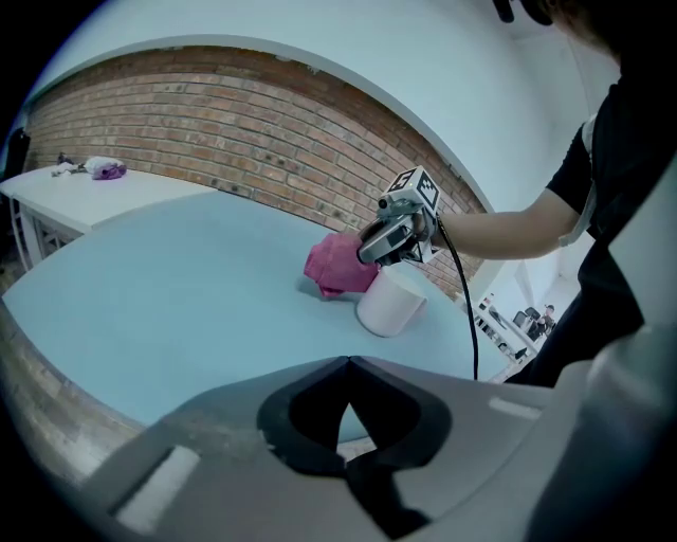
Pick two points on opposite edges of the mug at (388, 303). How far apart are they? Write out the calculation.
Physical span ≈ 8.2 cm
Edge pixels: (369, 287), (409, 321)
Span in pixels = √((409 − 369)² + (321 − 287)²) = 52 px
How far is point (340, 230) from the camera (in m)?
0.789
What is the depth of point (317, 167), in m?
0.619
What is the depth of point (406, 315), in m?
0.228
